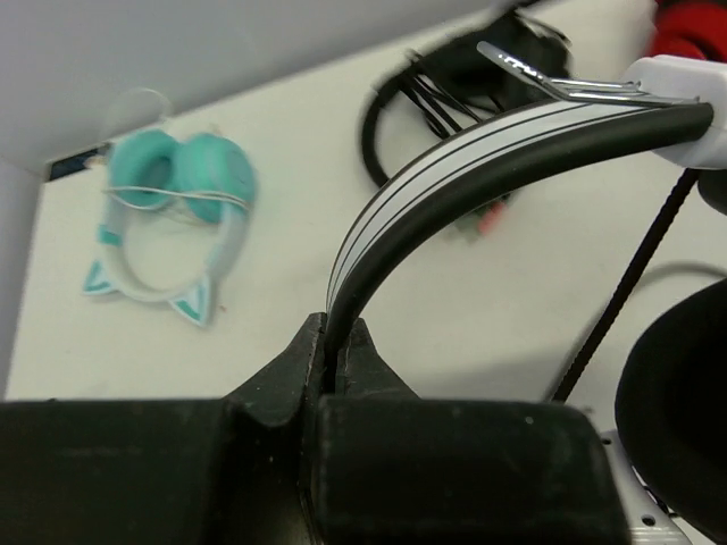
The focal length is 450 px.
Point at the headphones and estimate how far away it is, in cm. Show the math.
Pixel: (206, 170)
Edge pixels: (147, 303), (193, 136)
Span in the image = sqrt((193 - 147)^2 + (303 - 136)^2) = 173 px
Real span: about 17.3 cm
Distance from the camera = focal length * real span / span in the image = 450 * 17.3 / 173 = 45.0 cm
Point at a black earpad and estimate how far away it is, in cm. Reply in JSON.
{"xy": [670, 396], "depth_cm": 16.1}
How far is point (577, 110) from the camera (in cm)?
9.0
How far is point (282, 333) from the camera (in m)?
0.421
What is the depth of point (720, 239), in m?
0.335
